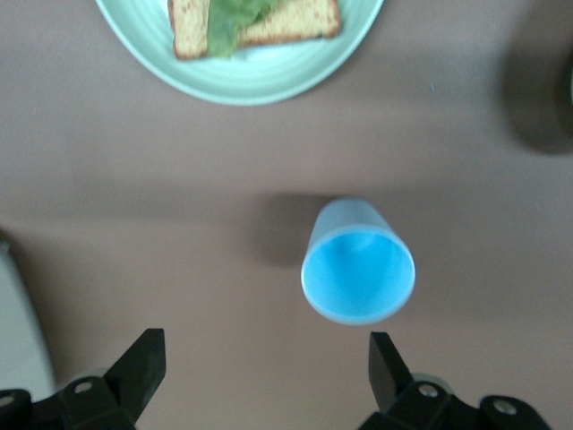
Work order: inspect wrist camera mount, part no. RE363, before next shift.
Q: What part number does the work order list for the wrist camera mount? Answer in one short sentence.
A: The part number listed is RE363.
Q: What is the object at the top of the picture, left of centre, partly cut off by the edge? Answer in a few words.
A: A plate with a sandwich
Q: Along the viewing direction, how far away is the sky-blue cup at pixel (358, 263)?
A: about 12.0 in
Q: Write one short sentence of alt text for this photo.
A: A gripper's view looking down at a table with a blue cup and a plate of food.
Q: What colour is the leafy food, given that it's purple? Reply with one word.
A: Green
